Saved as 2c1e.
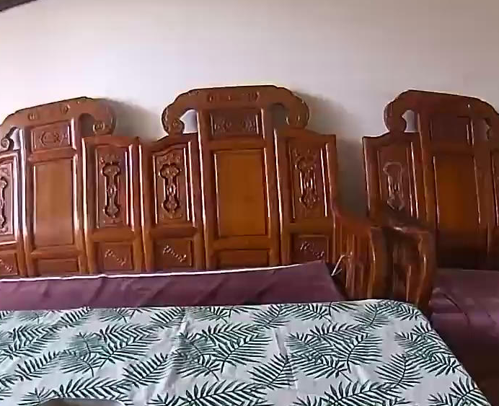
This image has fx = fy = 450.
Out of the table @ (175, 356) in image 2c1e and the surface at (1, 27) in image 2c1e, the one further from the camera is the surface at (1, 27) in image 2c1e.
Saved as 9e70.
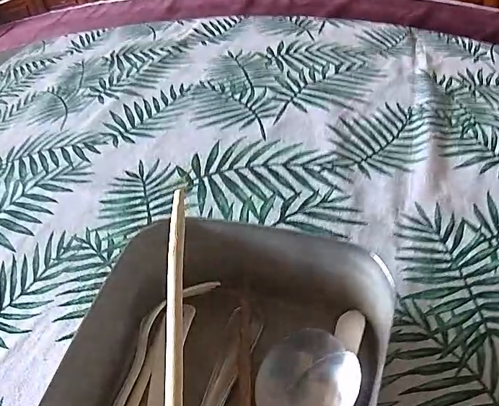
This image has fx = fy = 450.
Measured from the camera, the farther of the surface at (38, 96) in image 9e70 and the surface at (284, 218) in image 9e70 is the surface at (38, 96) in image 9e70.
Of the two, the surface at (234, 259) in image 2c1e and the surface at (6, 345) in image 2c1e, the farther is the surface at (234, 259) in image 2c1e.
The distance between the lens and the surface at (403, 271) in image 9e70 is 0.24 meters.
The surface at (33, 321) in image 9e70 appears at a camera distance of 0.24 meters.
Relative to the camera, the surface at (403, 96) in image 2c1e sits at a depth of 1.59 meters.
